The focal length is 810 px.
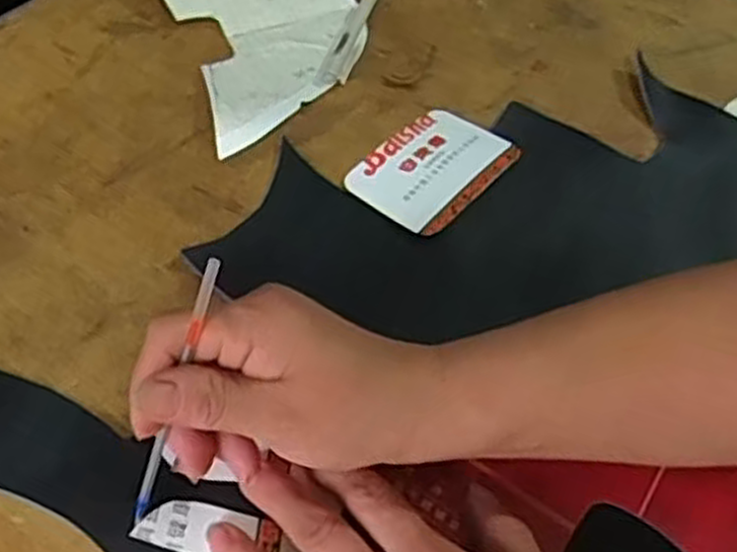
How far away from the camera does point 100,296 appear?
0.388 m

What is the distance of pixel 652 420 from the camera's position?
0.314m

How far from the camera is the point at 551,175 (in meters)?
0.456

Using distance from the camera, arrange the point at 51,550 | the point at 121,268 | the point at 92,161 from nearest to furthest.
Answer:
the point at 51,550, the point at 121,268, the point at 92,161

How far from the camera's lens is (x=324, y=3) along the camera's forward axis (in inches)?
20.96

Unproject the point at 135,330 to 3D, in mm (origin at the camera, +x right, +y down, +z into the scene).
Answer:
(-110, 26, 379)

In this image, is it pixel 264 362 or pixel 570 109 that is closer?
pixel 264 362

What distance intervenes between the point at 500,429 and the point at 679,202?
221 mm

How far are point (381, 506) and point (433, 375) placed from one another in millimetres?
55

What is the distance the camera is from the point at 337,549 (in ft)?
0.996

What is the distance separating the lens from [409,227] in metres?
0.424

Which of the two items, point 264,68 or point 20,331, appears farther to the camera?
point 264,68

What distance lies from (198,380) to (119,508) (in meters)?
0.089

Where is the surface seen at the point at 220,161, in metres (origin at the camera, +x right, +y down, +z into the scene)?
(-0.083, -0.064, 0.445)

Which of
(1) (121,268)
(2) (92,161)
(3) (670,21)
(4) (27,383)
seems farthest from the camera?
(3) (670,21)

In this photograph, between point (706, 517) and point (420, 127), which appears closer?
point (706, 517)

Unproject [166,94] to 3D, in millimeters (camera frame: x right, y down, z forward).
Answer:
(-122, -110, 476)

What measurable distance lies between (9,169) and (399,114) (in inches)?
8.88

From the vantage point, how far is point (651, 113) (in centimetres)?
49.9

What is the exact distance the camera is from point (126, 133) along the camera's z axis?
0.456 m

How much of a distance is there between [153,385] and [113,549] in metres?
0.089

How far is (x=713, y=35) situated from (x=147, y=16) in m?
0.374

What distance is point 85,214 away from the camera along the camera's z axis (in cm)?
41.7
